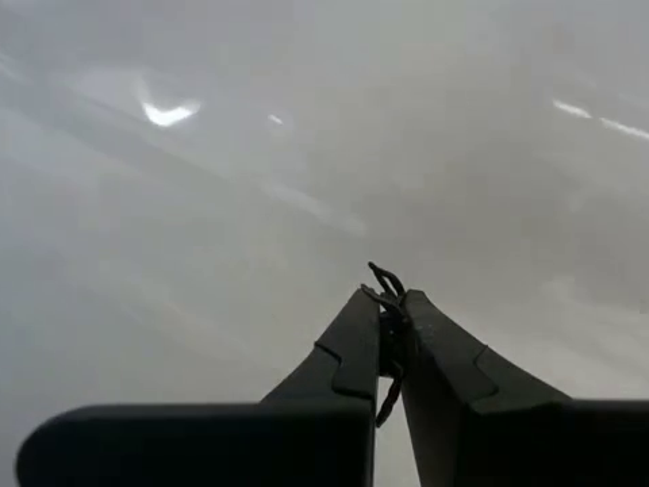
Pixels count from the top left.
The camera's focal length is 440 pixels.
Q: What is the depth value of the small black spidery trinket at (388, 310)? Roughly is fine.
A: 0.10 m
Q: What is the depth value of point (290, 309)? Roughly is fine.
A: 0.18 m
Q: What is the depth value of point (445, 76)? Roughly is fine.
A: 0.15 m
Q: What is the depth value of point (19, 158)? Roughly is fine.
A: 0.22 m
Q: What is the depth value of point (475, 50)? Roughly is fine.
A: 0.14 m
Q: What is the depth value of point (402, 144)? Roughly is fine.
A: 0.15 m
